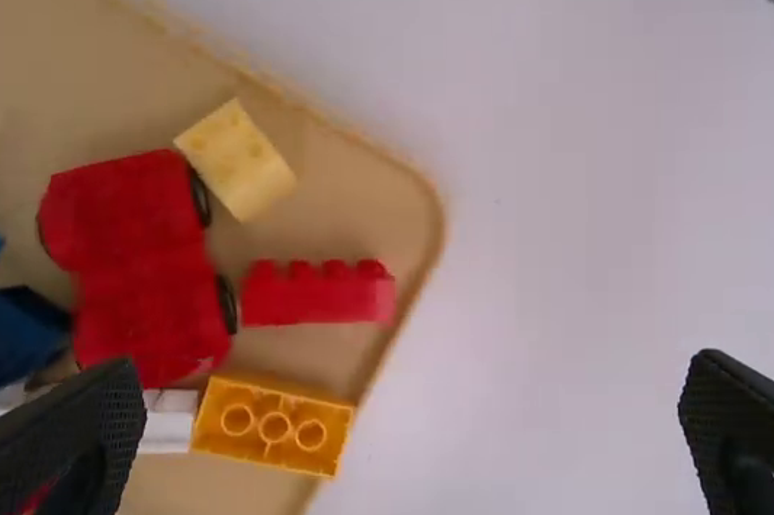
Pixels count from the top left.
- If a detector's box for the orange brick at (273, 425) landed squarely on the red car, is the box displaced to the left or right of where it belongs?
= left
- Would sliding the orange brick at (273, 425) leftward in the image start closing the horizontal gap to the red car?
= yes
- If the robot shifts sideways to the camera's right, does it go toward or away from the pale yellow block at (235, 158)?
= away from
- With image rows numbered from the top starting at zero, is the row number of the orange brick at (273, 425) smaller than that of the red car?
= no
